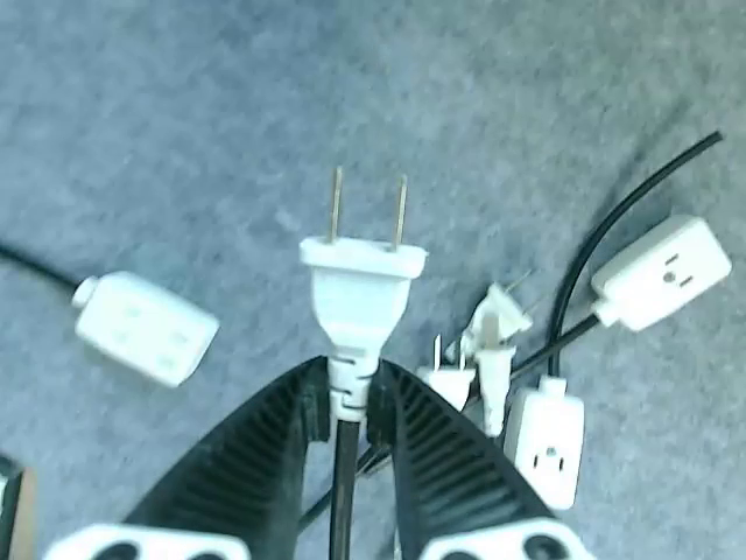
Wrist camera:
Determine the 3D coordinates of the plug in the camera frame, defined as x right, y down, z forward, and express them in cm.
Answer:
(-0.7, 0.0, 11.6)
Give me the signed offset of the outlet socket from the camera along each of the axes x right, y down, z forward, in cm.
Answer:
(-10.7, 2.2, 23.5)
